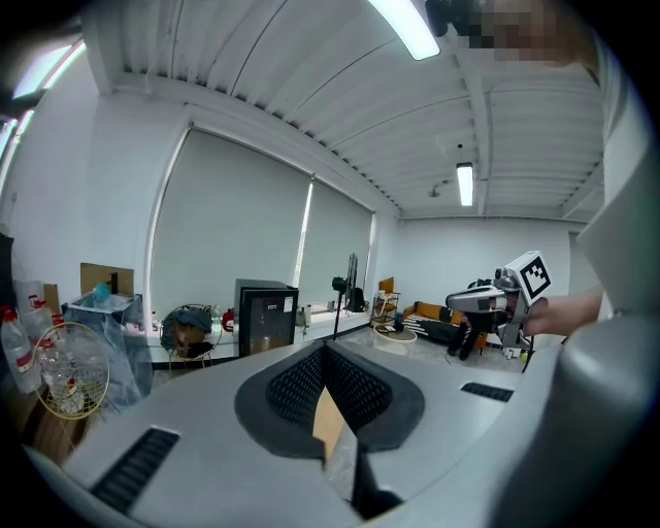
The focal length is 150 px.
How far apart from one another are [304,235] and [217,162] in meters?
1.399

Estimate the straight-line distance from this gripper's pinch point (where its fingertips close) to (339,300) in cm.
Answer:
181.9

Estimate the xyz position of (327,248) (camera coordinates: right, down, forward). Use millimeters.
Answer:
(11, -266, 2457)

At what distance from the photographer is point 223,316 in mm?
1473

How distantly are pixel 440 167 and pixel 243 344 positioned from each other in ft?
10.025

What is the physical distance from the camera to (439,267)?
2.993 m

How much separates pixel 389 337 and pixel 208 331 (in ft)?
6.654

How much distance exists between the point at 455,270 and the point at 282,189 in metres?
3.599

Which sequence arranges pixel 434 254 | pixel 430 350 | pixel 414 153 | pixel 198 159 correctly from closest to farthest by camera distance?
pixel 198 159 → pixel 414 153 → pixel 430 350 → pixel 434 254

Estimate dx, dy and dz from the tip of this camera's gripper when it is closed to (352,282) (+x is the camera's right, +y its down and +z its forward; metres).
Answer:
(0.290, 0.150, 1.688)

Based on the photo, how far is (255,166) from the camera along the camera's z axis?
155.4 centimetres

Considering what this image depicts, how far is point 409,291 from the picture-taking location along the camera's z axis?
11.170ft

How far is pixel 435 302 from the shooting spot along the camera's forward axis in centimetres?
298.2

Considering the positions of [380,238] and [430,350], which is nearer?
[430,350]

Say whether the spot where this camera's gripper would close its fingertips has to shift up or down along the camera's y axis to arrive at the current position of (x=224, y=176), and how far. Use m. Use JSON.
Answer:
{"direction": "up", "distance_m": 0.984}

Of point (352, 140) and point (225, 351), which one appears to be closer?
point (225, 351)

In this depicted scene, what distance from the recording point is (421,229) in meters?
3.343

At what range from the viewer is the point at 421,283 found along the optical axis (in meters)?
3.242

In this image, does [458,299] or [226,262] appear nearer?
[458,299]

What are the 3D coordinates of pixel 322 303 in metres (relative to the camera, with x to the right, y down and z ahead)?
(-0.076, 0.665, 2.597)

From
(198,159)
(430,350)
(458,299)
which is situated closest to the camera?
(458,299)

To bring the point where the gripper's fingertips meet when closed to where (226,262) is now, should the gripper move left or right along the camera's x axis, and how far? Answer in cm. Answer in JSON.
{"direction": "left", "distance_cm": 106.6}

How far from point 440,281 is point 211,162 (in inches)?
169.82

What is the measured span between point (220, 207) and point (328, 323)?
2.140m

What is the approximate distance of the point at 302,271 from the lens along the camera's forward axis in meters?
2.188

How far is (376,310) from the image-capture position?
3.181m

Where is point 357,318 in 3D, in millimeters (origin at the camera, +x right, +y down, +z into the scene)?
(593, 1039, 2899)
